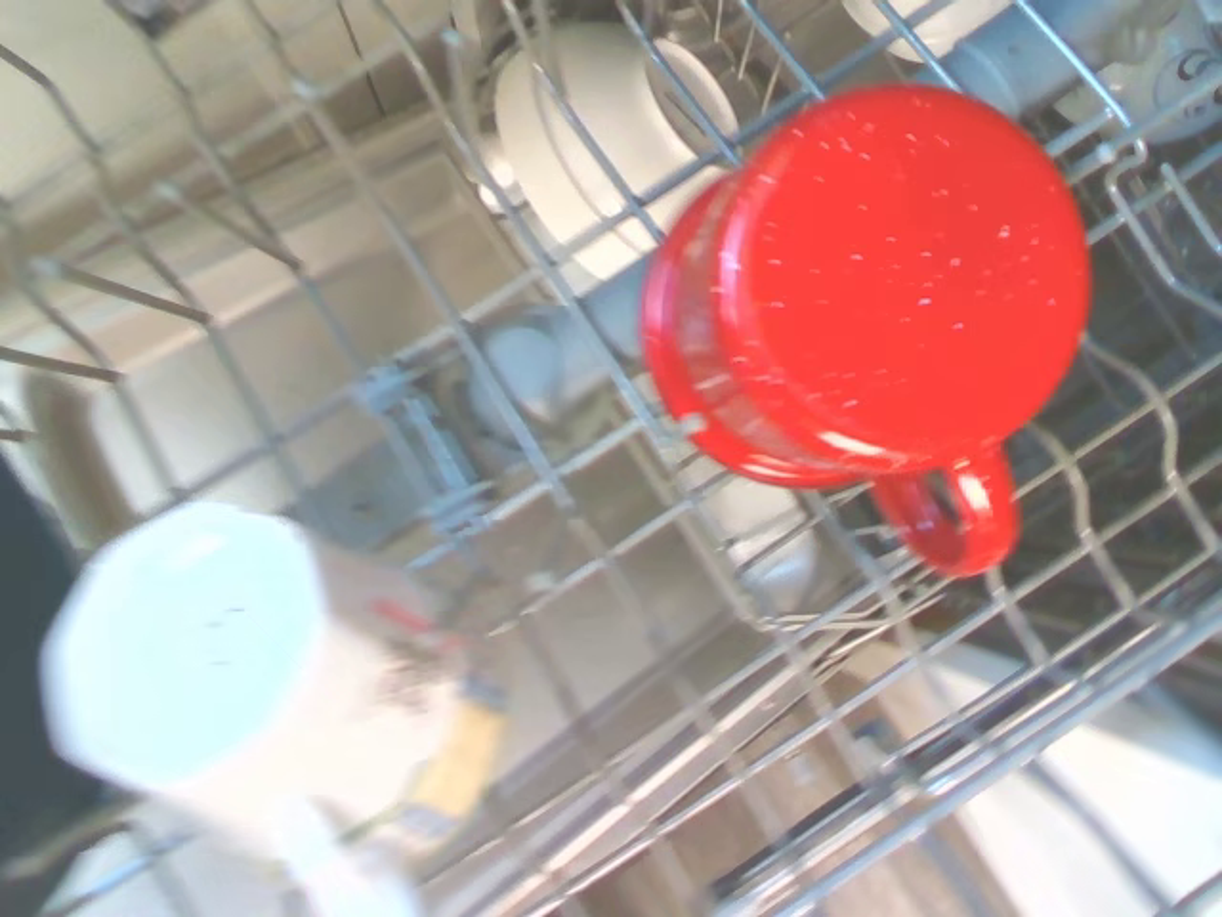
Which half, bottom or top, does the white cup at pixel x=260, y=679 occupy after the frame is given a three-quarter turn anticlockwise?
Top
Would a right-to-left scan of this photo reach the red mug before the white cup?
Yes
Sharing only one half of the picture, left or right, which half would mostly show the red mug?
Right
